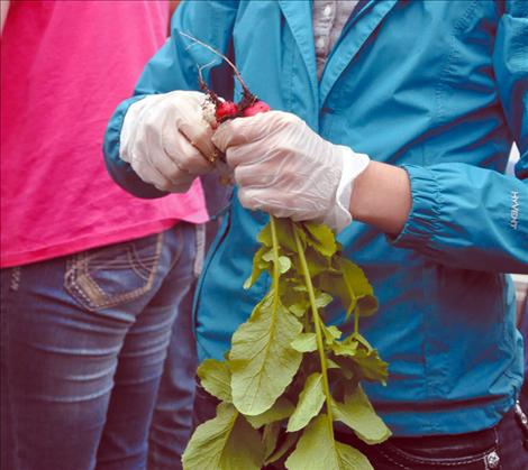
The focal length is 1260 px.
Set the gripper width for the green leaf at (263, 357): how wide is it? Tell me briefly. Close to 2.3 in.
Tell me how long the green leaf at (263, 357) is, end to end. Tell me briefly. 3.9 in or so.
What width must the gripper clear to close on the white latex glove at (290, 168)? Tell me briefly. About 3.1 in, judging by the image.
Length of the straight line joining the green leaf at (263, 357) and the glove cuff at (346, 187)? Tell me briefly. I get 6.4 in.
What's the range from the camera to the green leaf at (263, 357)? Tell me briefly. About 41.1 in.
